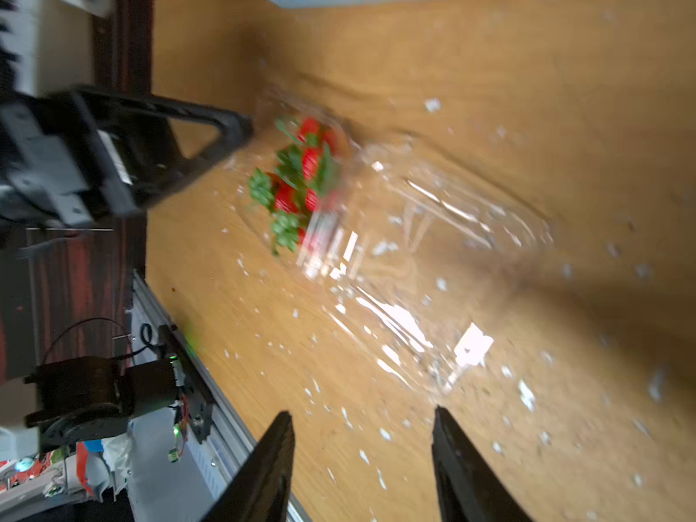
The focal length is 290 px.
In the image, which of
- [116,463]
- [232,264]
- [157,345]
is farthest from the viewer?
[116,463]

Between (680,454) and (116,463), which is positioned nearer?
(680,454)

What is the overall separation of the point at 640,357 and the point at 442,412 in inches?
3.27

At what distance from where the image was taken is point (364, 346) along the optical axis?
201mm

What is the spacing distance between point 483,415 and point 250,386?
24.6cm

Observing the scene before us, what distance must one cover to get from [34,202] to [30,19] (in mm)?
89

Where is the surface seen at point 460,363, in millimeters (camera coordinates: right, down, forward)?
(60, 50, 155)

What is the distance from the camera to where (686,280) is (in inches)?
3.89

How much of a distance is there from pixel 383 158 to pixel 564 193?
9.7 centimetres

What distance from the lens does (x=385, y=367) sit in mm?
189

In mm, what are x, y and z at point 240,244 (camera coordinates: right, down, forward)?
(-115, -16, 315)

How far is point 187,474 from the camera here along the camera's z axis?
17.27 inches

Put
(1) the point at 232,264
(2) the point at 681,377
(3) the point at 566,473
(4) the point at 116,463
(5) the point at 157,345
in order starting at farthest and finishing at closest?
(4) the point at 116,463 → (5) the point at 157,345 → (1) the point at 232,264 → (3) the point at 566,473 → (2) the point at 681,377

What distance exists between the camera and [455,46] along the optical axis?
14.8cm

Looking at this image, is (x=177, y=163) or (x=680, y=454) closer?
(x=680, y=454)

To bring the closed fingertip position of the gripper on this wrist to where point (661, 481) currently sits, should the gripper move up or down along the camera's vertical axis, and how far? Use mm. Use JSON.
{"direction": "down", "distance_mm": 25}

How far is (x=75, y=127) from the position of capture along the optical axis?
0.155 m

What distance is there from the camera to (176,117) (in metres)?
0.171

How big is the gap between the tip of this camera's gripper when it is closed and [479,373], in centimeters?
8.4

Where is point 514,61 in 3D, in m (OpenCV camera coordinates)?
(0.075, -0.083, 0.130)

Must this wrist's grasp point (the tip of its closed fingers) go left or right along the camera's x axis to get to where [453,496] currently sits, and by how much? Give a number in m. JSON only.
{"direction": "right", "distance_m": 0.023}

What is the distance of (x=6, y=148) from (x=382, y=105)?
0.696ft

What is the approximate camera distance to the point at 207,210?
14.42 inches

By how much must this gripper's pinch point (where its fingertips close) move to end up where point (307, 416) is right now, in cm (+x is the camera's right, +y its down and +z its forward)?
(-3.6, 7.3, 15.3)

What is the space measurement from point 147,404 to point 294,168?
0.378m

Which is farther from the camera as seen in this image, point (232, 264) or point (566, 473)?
point (232, 264)

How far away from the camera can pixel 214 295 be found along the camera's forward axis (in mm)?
369
